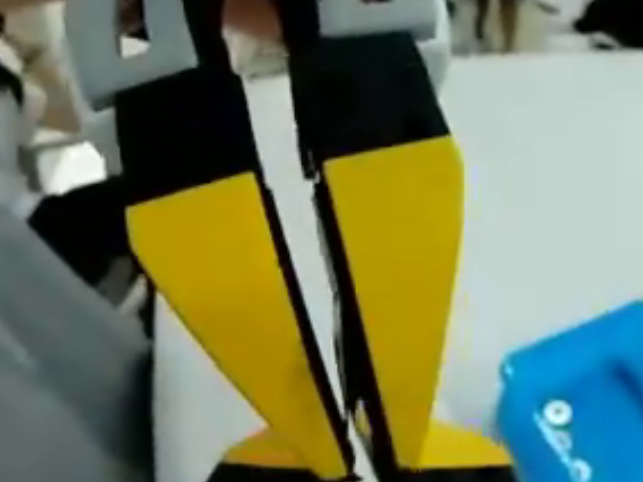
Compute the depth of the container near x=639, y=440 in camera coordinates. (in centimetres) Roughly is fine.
24 centimetres
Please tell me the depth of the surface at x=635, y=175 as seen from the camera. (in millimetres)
459 millimetres
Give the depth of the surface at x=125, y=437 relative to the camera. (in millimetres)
294 millimetres
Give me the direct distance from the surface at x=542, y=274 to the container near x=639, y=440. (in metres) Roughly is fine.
0.16 metres
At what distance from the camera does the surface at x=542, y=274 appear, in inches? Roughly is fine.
14 inches
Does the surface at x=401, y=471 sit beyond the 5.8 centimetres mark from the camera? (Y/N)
Y
